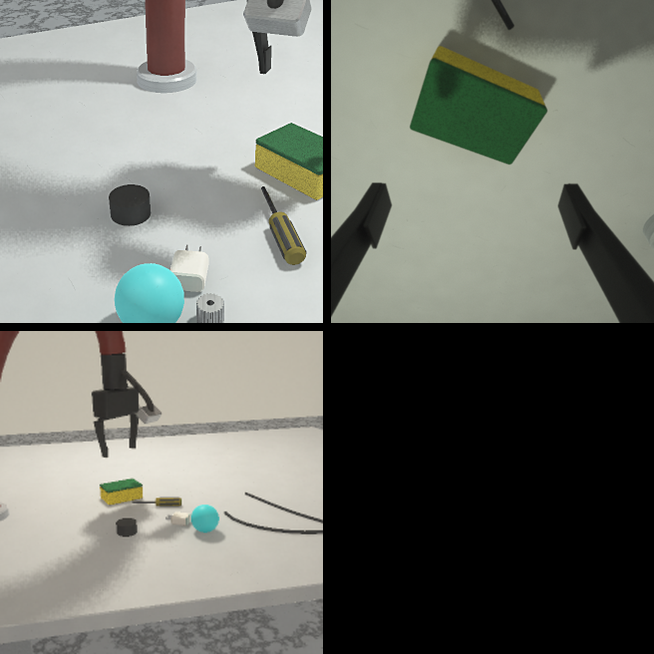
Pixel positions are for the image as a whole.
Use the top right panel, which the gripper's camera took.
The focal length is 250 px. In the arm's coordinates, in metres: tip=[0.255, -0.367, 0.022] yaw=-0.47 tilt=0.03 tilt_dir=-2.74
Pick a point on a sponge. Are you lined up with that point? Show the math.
Sponge: pixel (476, 107)
Spot straight below the gripper: (477, 116)
Offset right in the image: about 0.000 m
Offset up in the image: about 0.008 m
Image right, in the arm's axes = (cos(yaw), sin(yaw)) = (cos(-0.47), sin(-0.47)) = (0.892, -0.453)
Image up, in the arm's axes = (-sin(yaw), cos(yaw)) = (0.453, 0.892)
Move = offset right * image right + offset up * image up = 0.000 * (0.892, -0.453) + 0.008 * (0.453, 0.892) = (0.004, 0.007) m
Target = tip + move = (0.255, -0.367) + (0.004, 0.007) = (0.259, -0.360) m
Length of the move = sqrt(0.004^2 + 0.007^2) = 0.008 m
Lined up (within 0.02 m)? 0.008 < 0.02, so yes
